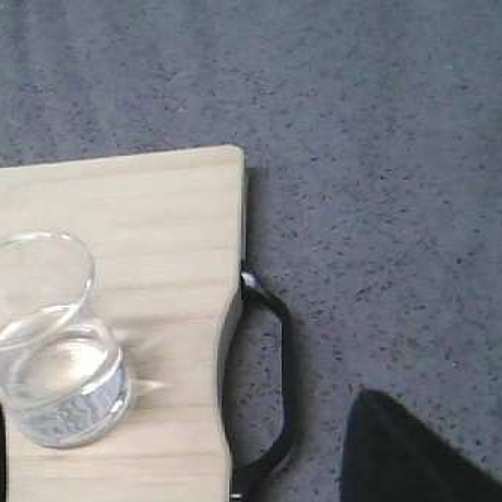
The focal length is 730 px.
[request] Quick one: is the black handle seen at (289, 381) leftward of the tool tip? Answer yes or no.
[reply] No.
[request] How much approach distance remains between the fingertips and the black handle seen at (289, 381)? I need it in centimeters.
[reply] 13.1 centimeters.
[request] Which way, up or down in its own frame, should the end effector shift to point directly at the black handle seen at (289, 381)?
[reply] Down.
